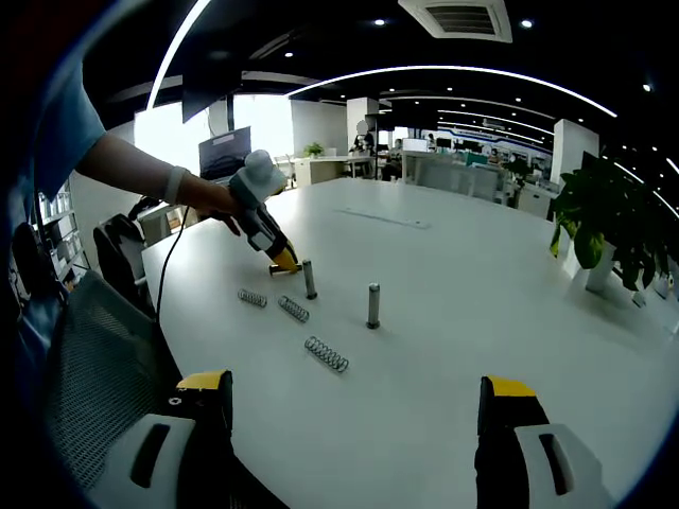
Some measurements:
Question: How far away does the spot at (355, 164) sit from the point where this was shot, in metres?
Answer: About 4.032 metres.

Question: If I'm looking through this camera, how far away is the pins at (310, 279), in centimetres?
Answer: I'd say 30.7 centimetres.

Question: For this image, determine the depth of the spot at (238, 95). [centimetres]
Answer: I'd say 307.5 centimetres.

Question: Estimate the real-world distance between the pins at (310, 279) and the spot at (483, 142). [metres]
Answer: ~6.561 metres

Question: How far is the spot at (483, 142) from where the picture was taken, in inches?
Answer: I'd say 178.4 inches.

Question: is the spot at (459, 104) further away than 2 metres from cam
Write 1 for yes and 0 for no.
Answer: 1

